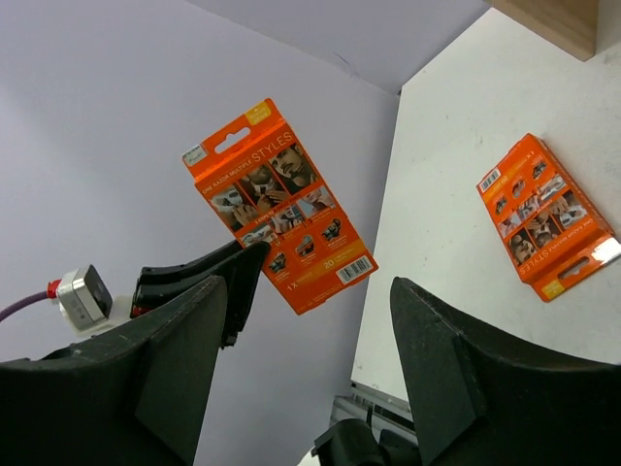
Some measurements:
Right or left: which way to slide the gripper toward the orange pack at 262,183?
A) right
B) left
B)

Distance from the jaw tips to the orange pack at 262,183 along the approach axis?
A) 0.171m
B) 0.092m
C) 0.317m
A)

